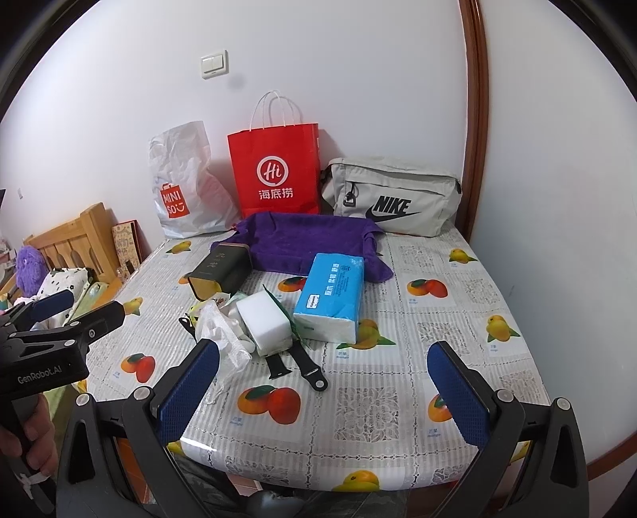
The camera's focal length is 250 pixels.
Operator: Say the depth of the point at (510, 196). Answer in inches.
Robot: It's about 20 inches away.
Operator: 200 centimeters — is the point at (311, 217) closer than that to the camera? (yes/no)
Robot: Yes
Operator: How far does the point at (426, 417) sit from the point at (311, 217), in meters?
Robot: Close to 0.54 meters.
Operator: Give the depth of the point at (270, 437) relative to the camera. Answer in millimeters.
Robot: 239 millimeters from the camera.
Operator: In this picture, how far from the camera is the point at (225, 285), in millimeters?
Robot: Around 410 millimeters.
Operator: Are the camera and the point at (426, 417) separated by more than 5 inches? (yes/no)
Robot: Yes
